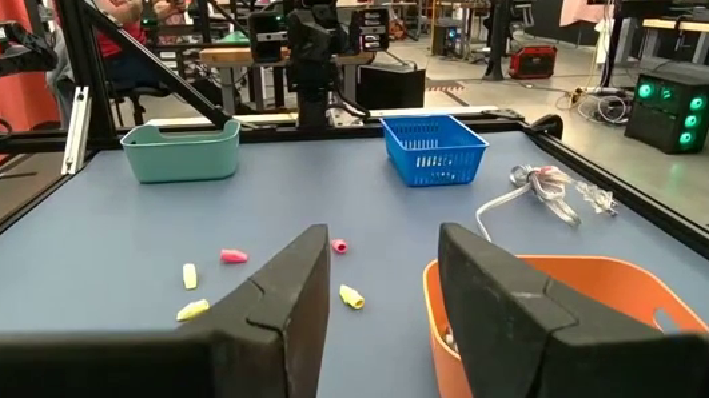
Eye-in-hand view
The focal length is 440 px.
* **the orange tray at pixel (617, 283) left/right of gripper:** Right.
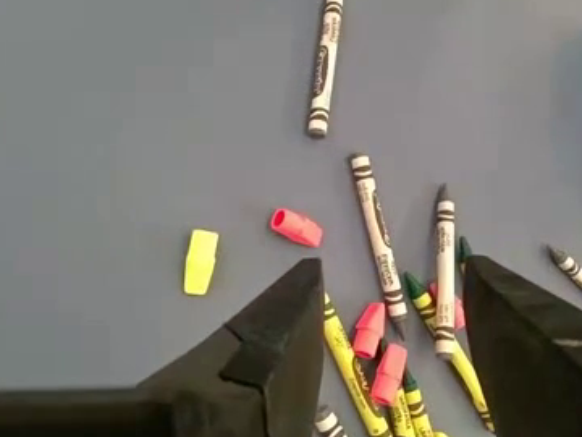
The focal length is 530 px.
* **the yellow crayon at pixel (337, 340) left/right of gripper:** Left.
